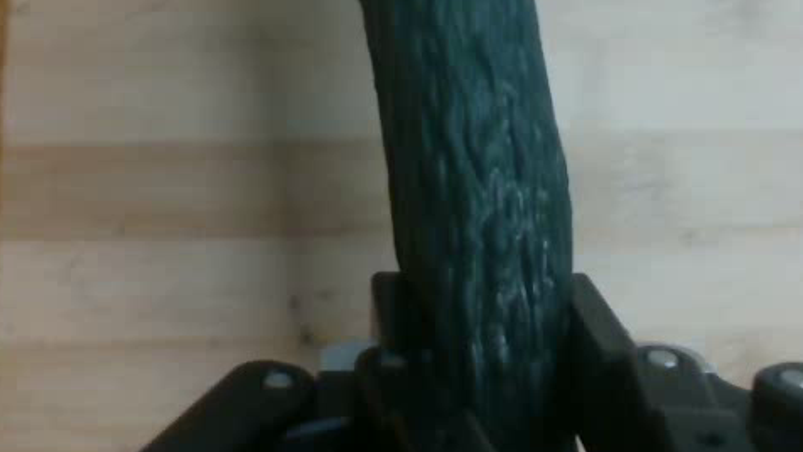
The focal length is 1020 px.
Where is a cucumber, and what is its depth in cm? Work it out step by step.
Location: (458, 63)
Edge pixels: (382, 123), (550, 97)
Apparent size = √((550 - 382)² + (123 - 97)²) = 170 px
Physical size ≈ 2.6 cm
Depth = focal length · physical size / apparent size = 1020 · 2.6 / 170 = 15.6 cm
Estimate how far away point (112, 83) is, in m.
0.258
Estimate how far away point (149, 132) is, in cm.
25.6
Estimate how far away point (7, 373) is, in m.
0.243
